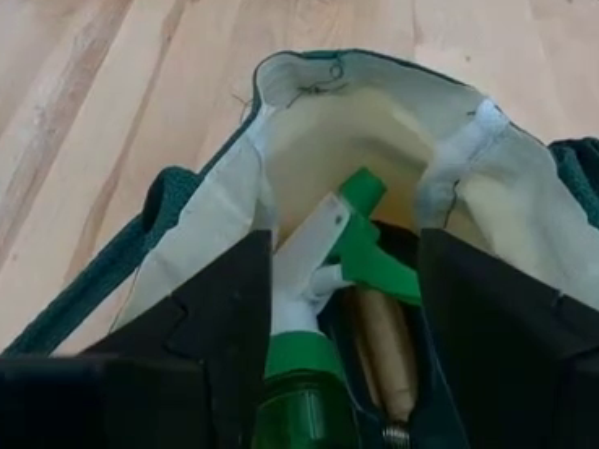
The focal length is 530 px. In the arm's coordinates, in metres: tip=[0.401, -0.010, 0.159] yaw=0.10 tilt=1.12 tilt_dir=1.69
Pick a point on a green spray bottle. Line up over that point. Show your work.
Green spray bottle: pixel (307, 350)
Going straight down, the gripper lands at: (337, 380)
Offset right in the picture ≈ -0.009 m
Offset up in the picture ≈ 0.009 m
Picture right, in the arm's axes = (cos(yaw), sin(yaw)) = (cos(0.10), sin(0.10)) = (0.995, 0.100)
Picture up, in the arm's axes = (-sin(yaw), cos(yaw)) = (-0.100, 0.995)
Move = offset right · picture right + offset up · picture up = -0.009 · (0.995, 0.100) + 0.009 · (-0.100, 0.995) = (-0.010, 0.008) m
New position = tip + move = (0.401, -0.010) + (-0.010, 0.008) = (0.391, -0.002) m
Distance to move = √((-0.010)² + 0.008²) = 0.013 m
Lined up before moving (within 0.02 m)? 0.013 < 0.02, so yes
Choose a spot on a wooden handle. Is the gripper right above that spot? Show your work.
Wooden handle: pixel (380, 336)
Going straight down, the gripper lands at: (337, 380)
Offset right in the picture ≈ 0.016 m
Offset up in the picture ≈ 0.021 m
Picture right, in the arm's axes = (cos(yaw), sin(yaw)) = (cos(0.10), sin(0.10)) = (0.995, 0.100)
Picture up, in the arm's axes = (-sin(yaw), cos(yaw)) = (-0.100, 0.995)
Move = offset right · picture right + offset up · picture up = 0.016 · (0.995, 0.100) + 0.021 · (-0.100, 0.995) = (0.014, 0.022) m
New position = tip + move = (0.401, -0.010) + (0.014, 0.022) = (0.415, 0.012) m
Distance to move = √(0.014² + 0.022²) = 0.026 m
Lined up (within 0.02 m)? 0.026 ≥ 0.02, so no
